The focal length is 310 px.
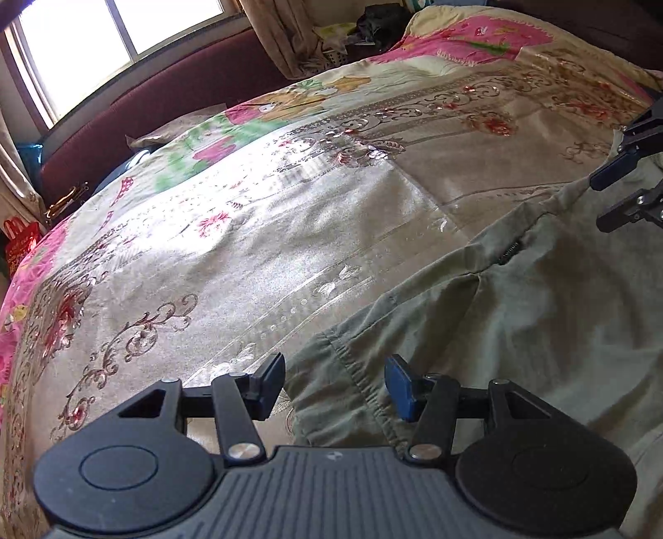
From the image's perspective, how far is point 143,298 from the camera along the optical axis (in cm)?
28.0

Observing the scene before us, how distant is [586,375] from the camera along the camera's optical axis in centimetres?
13.7

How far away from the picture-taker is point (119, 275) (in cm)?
32.0

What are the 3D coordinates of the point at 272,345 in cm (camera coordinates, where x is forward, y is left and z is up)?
(21.3, 4.3, -4.0)

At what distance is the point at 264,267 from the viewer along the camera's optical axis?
26.7 cm

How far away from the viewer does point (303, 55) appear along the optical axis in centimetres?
147.2

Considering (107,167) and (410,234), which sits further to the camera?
(107,167)

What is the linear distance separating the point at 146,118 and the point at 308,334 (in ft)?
5.764

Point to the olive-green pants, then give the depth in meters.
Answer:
(518, 315), 0.168 meters

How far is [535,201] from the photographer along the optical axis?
24.3 cm

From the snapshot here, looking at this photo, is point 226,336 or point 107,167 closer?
point 226,336

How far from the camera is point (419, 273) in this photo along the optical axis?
7.99 inches

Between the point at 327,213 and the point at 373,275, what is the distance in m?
0.095

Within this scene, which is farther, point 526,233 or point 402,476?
point 526,233

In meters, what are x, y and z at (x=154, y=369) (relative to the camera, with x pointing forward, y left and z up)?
(0.216, 0.146, -0.066)

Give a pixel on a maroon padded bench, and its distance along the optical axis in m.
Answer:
(166, 108), 1.306 m

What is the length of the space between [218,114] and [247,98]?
1000 millimetres

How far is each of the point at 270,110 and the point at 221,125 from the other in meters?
0.136

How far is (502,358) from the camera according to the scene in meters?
0.157
